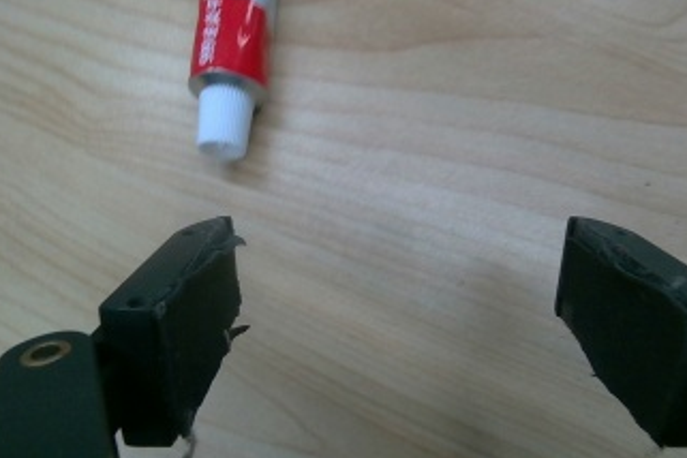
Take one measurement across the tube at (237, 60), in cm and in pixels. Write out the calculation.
Physical size ≈ 2.0 cm
Edge pixels: (193, 56), (268, 64)
Size in pixels = sqrt((268 - 193)^2 + (64 - 56)^2) = 75 px
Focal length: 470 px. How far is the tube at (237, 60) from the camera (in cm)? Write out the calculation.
Distance from the camera = focal length * physical size / size in pixels = 470 * 2.0 / 75 = 12.5 cm
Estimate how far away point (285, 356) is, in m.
0.13
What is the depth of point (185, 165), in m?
0.14
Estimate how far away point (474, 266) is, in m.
0.13
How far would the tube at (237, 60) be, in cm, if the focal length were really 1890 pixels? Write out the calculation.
Distance from the camera = focal length * physical size / size in pixels = 1890 * 2.0 / 75 = 50.4 cm
